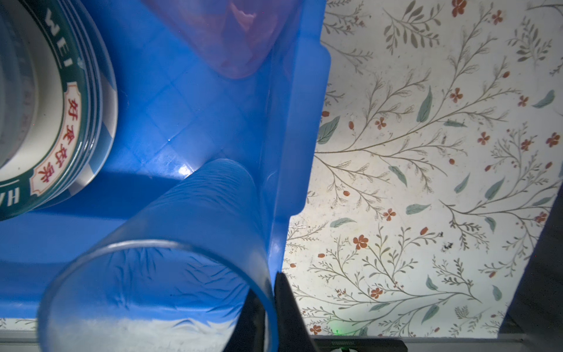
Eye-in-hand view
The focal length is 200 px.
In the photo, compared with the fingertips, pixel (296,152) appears higher.
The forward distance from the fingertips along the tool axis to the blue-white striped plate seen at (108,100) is 4.1 inches.
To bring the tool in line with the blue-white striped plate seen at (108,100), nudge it left.
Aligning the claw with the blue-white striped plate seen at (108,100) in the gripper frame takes 5.1 inches left and 2.5 inches up.
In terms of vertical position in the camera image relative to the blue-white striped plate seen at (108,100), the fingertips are further down.
